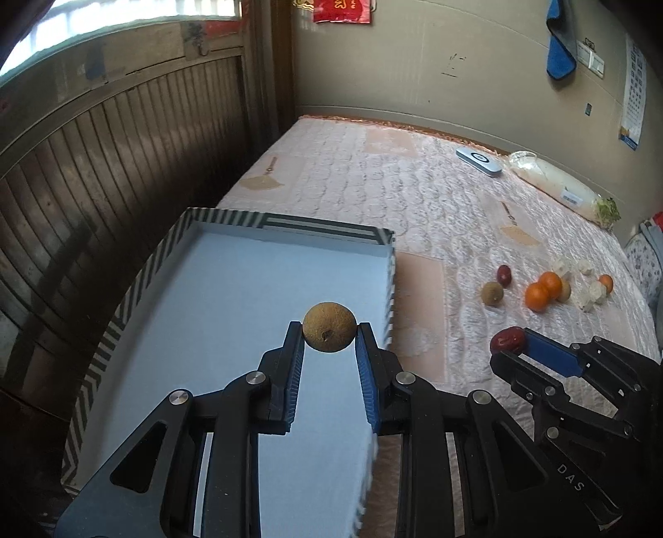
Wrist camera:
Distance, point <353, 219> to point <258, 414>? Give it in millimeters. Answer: 257 mm.
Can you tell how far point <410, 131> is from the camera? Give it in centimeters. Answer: 50.9 cm.
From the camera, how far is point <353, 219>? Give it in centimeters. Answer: 29.5 cm.
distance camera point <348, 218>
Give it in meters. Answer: 0.296 m.
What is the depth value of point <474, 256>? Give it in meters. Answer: 0.263 m.
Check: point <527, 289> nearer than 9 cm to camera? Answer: Nope.
